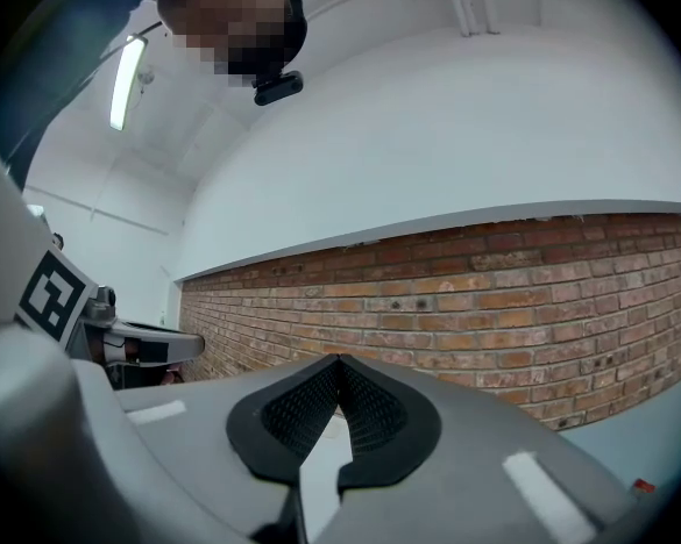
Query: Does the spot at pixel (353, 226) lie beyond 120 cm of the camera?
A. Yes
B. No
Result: B
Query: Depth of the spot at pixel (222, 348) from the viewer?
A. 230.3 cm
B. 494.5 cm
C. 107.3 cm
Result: C
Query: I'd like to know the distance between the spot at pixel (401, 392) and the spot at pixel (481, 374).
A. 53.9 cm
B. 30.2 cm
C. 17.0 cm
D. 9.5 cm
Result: A
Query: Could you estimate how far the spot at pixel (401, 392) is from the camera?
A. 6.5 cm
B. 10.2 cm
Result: A
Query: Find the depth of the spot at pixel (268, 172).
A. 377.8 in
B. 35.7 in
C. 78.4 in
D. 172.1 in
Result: B
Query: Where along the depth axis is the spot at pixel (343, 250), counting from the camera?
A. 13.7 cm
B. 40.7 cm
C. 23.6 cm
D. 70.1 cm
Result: D
